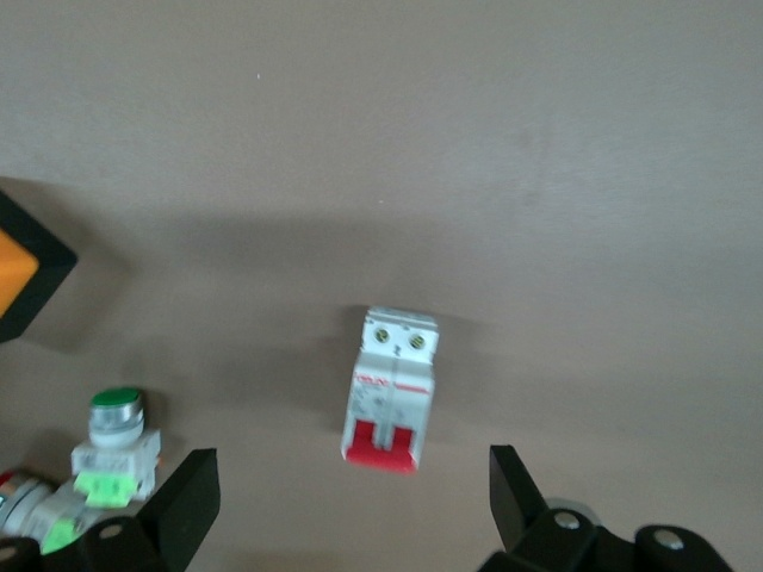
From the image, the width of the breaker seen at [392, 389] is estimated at 4 centimeters.
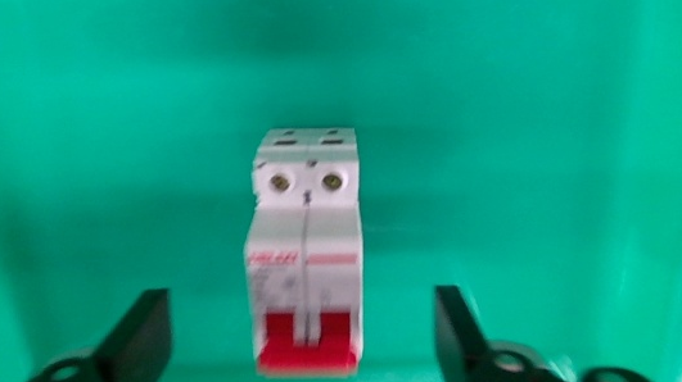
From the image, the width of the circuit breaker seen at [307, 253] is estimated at 4 centimeters.
